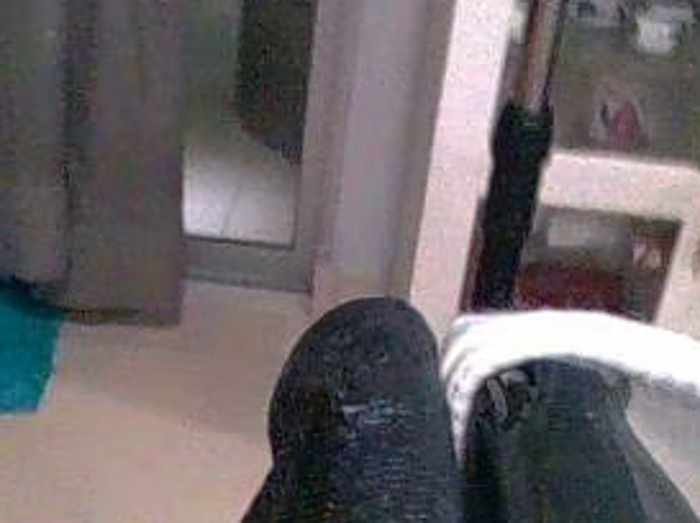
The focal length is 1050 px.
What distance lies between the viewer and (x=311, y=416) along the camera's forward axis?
0.072 m

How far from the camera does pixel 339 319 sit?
3.71 inches

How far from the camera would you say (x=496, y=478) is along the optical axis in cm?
7.4

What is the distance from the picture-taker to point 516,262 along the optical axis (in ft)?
1.909

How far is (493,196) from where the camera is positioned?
57.4 cm

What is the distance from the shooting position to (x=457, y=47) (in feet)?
3.413

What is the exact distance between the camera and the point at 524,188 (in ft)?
1.836

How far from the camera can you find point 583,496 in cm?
7.0

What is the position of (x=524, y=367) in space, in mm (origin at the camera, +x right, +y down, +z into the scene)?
(14, 9, 86)

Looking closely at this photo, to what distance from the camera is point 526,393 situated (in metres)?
0.082
